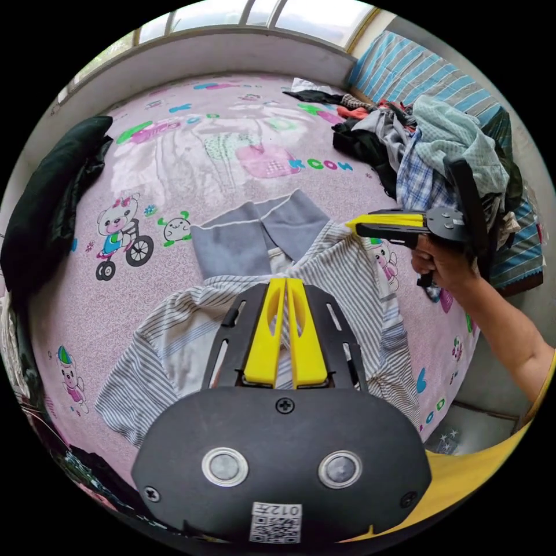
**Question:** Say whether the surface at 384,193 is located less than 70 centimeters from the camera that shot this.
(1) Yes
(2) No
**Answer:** (1)

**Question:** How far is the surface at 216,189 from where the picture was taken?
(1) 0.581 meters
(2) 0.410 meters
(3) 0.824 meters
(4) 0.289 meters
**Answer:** (4)

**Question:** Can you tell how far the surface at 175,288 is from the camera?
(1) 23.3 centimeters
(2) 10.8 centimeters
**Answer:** (1)

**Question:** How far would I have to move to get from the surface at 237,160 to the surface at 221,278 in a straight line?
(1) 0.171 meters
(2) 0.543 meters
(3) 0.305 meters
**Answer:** (3)

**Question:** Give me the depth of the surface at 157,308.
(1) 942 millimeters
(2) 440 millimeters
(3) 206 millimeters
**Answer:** (3)

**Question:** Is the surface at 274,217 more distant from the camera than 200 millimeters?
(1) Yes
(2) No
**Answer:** (1)

